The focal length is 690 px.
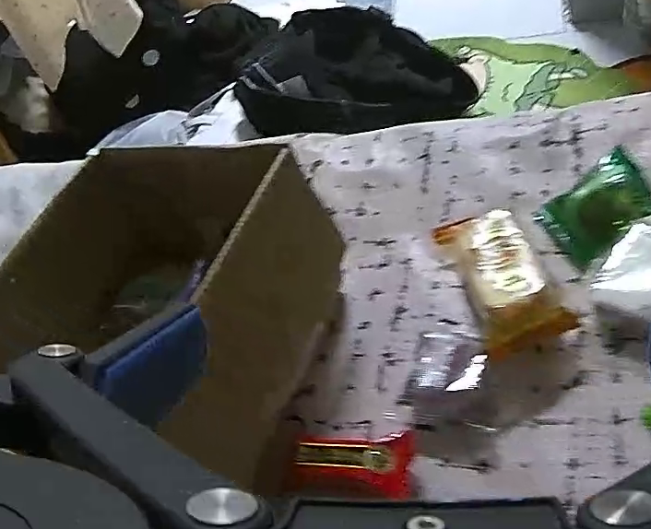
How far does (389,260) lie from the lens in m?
0.42

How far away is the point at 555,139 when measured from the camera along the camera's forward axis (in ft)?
1.37

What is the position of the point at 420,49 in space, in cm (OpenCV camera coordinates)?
(16.2, -37.4, 115.4)

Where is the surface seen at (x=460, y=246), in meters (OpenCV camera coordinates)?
(0.072, -0.009, 0.365)

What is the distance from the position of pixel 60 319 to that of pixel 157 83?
1.14 metres

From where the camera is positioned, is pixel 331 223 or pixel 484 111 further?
pixel 484 111

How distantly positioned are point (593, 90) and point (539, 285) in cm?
94.1

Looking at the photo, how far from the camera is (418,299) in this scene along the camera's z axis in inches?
15.04

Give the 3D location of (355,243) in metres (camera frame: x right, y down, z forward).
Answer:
(0.019, -0.013, 0.435)

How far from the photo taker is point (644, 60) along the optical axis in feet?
3.69

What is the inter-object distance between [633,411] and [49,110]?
5.029 ft

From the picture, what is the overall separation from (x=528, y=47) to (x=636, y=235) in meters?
1.07

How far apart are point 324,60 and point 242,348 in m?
0.91

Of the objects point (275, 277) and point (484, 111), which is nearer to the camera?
point (275, 277)

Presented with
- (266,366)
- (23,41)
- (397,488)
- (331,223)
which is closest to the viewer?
(397,488)

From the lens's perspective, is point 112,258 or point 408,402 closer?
point 408,402

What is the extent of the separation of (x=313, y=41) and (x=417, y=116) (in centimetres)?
21.7

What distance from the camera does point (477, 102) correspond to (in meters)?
1.15

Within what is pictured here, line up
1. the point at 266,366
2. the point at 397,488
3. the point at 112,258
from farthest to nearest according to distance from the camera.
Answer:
the point at 112,258 → the point at 266,366 → the point at 397,488

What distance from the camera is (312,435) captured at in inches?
13.81

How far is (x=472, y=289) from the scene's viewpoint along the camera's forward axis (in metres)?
0.34

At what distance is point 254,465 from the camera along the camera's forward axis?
31.3 cm

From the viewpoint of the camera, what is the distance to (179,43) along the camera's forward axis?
142.6 cm
